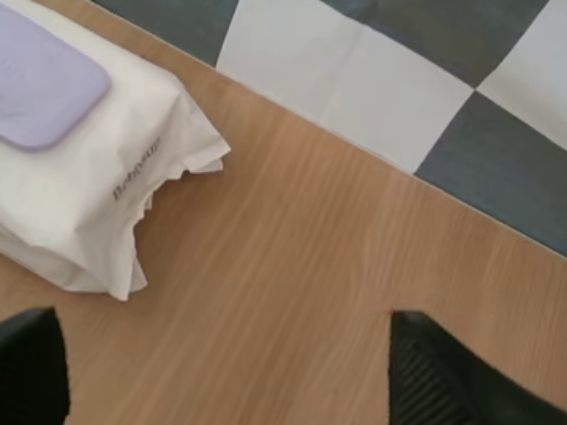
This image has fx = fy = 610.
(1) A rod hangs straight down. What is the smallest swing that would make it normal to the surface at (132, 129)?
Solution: 17°
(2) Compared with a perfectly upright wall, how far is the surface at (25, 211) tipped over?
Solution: 64°
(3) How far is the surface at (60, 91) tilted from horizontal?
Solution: 9°
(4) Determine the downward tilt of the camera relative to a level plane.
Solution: 59°
